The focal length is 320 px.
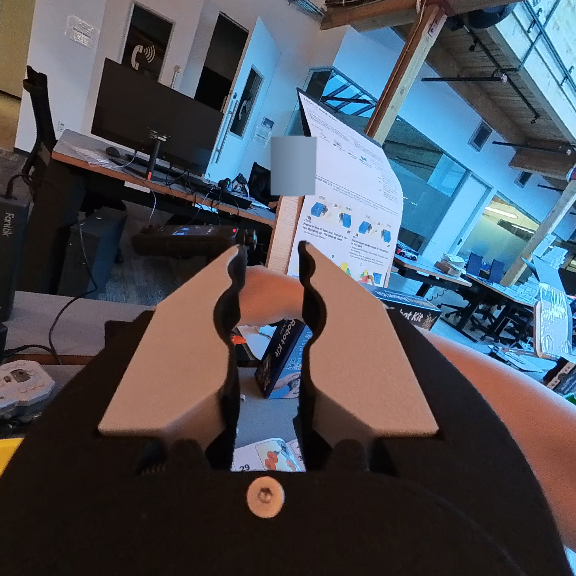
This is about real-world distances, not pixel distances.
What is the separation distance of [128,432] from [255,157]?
16.312 feet

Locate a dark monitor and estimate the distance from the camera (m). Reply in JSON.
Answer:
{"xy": [153, 117], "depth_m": 1.417}

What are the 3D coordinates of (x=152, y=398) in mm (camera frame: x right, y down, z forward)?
(-30, 24, 70)

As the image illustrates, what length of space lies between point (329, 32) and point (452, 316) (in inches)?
174.30

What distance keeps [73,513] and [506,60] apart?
601.1cm

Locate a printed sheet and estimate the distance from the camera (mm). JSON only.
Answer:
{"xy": [351, 208], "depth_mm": 629}

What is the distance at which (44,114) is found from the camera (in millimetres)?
1571

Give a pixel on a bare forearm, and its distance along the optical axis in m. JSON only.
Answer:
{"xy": [537, 431], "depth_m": 0.267}

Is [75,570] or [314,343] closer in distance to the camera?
[75,570]

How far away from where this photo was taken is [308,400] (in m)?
0.08

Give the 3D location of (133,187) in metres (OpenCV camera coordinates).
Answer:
(-0.749, -0.490, 1.483)

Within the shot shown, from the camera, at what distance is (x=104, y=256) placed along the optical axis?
1632 millimetres

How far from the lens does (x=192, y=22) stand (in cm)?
341.4

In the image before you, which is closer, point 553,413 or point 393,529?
point 393,529

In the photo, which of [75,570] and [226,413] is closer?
[75,570]

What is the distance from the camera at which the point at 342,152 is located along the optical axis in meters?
0.62

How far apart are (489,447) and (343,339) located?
3.6 cm

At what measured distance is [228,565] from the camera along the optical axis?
0.147 ft

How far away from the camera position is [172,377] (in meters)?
0.07

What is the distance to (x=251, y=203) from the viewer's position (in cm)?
197.8
